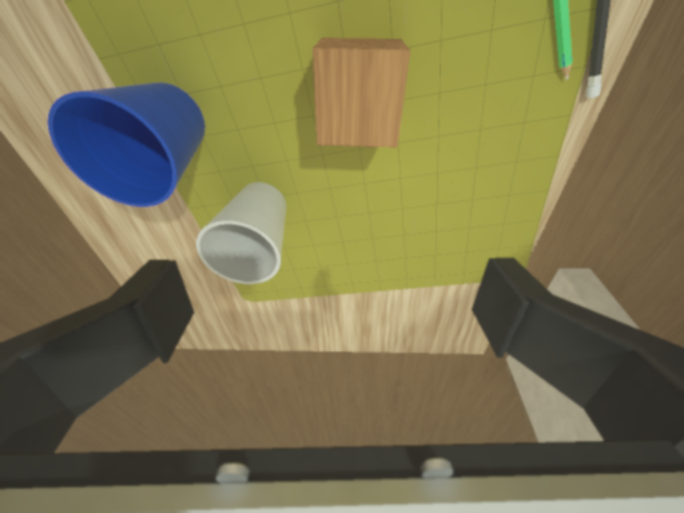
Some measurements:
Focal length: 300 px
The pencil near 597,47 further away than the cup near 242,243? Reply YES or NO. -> NO
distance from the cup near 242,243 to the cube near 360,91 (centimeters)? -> 19.5 cm
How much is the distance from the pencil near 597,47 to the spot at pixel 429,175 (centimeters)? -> 15.0 cm
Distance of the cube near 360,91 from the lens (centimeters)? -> 20.4 cm
